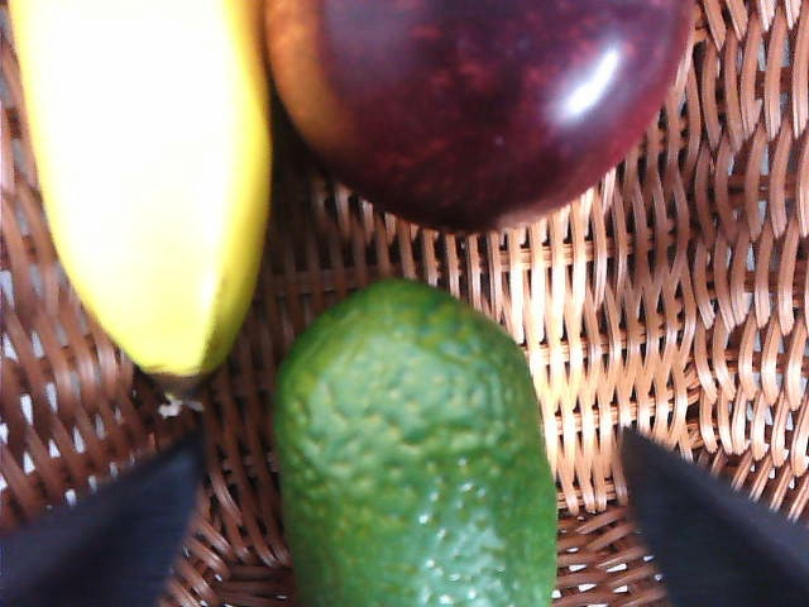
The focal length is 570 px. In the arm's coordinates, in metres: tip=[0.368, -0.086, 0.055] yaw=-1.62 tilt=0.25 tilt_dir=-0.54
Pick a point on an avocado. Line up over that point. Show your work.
Avocado: pixel (412, 455)
Where the gripper would land: (418, 442)
Gap right in the image ≈ -0.004 m
Gap up in the image ≈ 0.010 m, ignoring height (the point only appears below the landing spot because of the viewpoint)
Image right, in the arm's axes = (cos(yaw), sin(yaw)) = (cos(-1.62), sin(-1.62)) = (-0.049, -0.999)
Image up, in the arm's axes = (-sin(yaw), cos(yaw)) = (0.999, -0.049)
Move = gap right × image right + gap up × image up = -0.004 × (-0.049, -0.999) + 0.010 × (0.999, -0.049) = (0.010, 0.004) m
New position = tip + move = (0.368, -0.086) + (0.010, 0.004) = (0.378, -0.082) m
Length of the move = √(0.010² + 0.004²) = 0.011 m
Lined up before the move (within 0.02 m)? 0.011 < 0.02, so yes
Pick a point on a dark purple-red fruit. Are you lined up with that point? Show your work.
Dark purple-red fruit: pixel (480, 103)
Where the gripper would land: (418, 442)
Gap right in the image ≈ 0.004 m
Gap up in the image ≈ 0.063 m
Image right, in the arm's axes = (cos(yaw), sin(yaw)) = (cos(-1.62), sin(-1.62)) = (-0.049, -0.999)
Image up, in the arm's axes = (-sin(yaw), cos(yaw)) = (0.999, -0.049)
Move = gap right × image right + gap up × image up = 0.004 × (-0.049, -0.999) + 0.063 × (0.999, -0.049) = (0.063, -0.007) m
New position = tip + move = (0.368, -0.086) + (0.063, -0.007) = (0.431, -0.093) m
Length of the move = √(0.063² + (-0.007)²) = 0.063 m
Lined up (within 0.02 m)? 0.063 ≥ 0.02, so no
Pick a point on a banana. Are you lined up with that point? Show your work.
Banana: pixel (153, 176)
Where the gripper would land: (418, 442)
Gap right in the image ≈ -0.047 m
Gap up in the image ≈ 0.055 m
Image right, in the arm's axes = (cos(yaw), sin(yaw)) = (cos(-1.62), sin(-1.62)) = (-0.049, -0.999)
Image up, in the arm's axes = (-sin(yaw), cos(yaw)) = (0.999, -0.049)
Move = gap right × image right + gap up × image up = -0.047 × (-0.049, -0.999) + 0.055 × (0.999, -0.049) = (0.057, 0.044) m
New position = tip + move = (0.368, -0.086) + (0.057, 0.044) = (0.425, -0.042) m
Length of the move = √(0.057² + 0.044²) = 0.072 m
Lined up (within 0.02 m)? 0.072 ≥ 0.02, so no
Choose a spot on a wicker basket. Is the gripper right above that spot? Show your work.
Wicker basket: pixel (657, 315)
Where the gripper would land: (418, 442)
Gap right in the image ≈ 0.067 m
Gap up in the image ≈ 0.022 m
Image right, in the arm's axes = (cos(yaw), sin(yaw)) = (cos(-1.62), sin(-1.62)) = (-0.049, -0.999)
Image up, in the arm's axes = (-sin(yaw), cos(yaw)) = (0.999, -0.049)
Move = gap right × image right + gap up × image up = 0.067 × (-0.049, -0.999) + 0.022 × (0.999, -0.049) = (0.019, -0.068) m
New position = tip + move = (0.368, -0.086) + (0.019, -0.068) = (0.387, -0.154) m
Length of the move = √(0.019² + (-0.068)²) = 0.071 m
Lined up (within 0.02 m)? 0.071 ≥ 0.02, so no
